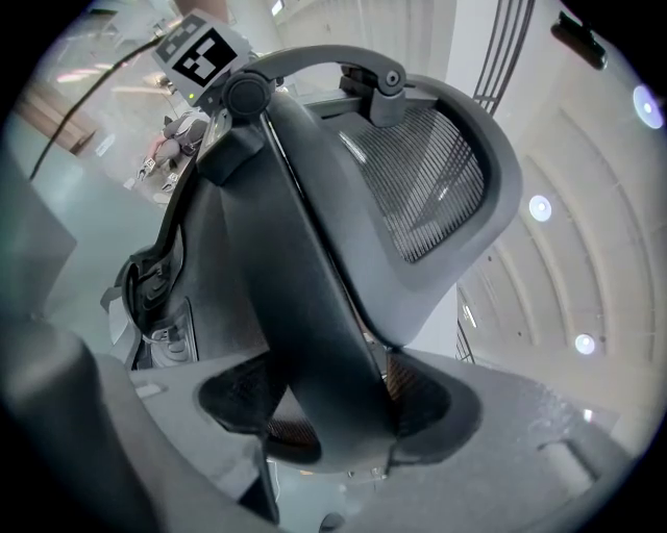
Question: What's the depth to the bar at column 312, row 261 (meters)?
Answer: about 0.118 meters

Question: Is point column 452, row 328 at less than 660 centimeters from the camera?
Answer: yes

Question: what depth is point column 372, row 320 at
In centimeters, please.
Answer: about 12.6 centimeters

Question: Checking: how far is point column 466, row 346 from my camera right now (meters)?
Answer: about 4.068 meters

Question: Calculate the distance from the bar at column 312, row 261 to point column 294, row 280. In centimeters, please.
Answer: about 2.1 centimeters

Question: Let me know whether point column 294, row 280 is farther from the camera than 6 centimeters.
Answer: yes

